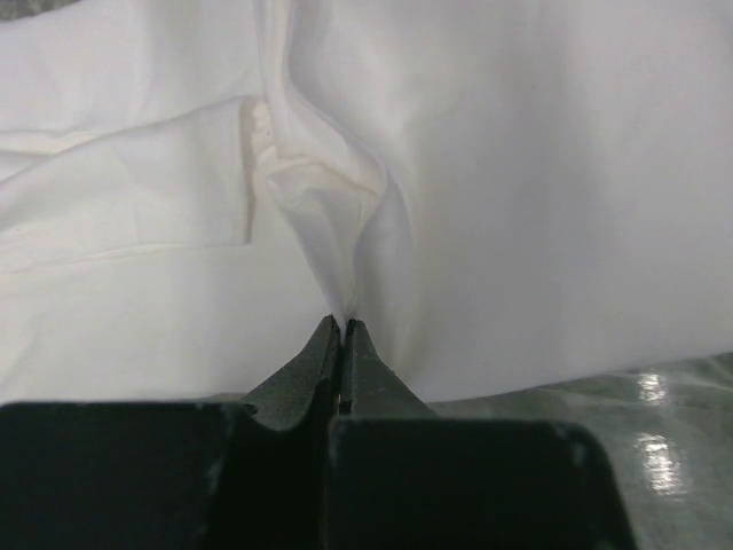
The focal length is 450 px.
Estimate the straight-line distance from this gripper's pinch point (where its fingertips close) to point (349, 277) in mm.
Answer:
36

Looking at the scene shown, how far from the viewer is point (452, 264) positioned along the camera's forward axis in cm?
19.1

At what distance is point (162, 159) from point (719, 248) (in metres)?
0.237

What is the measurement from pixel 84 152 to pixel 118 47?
0.194 ft

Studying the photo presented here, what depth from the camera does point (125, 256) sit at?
220 millimetres

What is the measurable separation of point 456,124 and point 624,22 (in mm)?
78

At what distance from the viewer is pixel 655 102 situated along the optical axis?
0.588 ft

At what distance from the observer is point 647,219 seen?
0.584 ft

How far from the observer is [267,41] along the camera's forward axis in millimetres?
203

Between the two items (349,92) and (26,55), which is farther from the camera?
(26,55)

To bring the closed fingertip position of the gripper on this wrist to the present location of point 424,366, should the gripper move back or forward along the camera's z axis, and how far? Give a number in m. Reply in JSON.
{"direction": "forward", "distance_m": 0.042}

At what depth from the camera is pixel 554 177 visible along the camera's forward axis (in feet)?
0.609

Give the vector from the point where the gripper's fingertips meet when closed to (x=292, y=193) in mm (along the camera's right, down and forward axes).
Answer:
(-26, -55, 50)

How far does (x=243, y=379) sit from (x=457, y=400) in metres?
0.099

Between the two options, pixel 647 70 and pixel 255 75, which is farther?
pixel 255 75

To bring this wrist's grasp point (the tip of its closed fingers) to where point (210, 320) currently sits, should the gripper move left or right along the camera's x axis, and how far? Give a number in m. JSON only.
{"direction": "left", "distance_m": 0.068}

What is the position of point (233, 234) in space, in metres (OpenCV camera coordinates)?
(-0.061, -0.020, 0.207)

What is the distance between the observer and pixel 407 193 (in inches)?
7.56

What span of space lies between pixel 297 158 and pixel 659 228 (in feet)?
0.503

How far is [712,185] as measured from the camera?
17.2 cm

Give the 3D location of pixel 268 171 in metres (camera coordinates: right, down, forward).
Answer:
(-0.044, -0.049, 0.206)

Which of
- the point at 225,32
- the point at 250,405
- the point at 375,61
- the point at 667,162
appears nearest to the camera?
the point at 250,405

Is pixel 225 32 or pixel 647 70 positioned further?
pixel 225 32

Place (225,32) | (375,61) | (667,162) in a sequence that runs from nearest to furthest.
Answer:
1. (667,162)
2. (375,61)
3. (225,32)

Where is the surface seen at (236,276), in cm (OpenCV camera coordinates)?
(-6.0, -0.1, 21.0)

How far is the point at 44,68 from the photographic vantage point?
0.234 meters

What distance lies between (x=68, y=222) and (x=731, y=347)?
0.299m
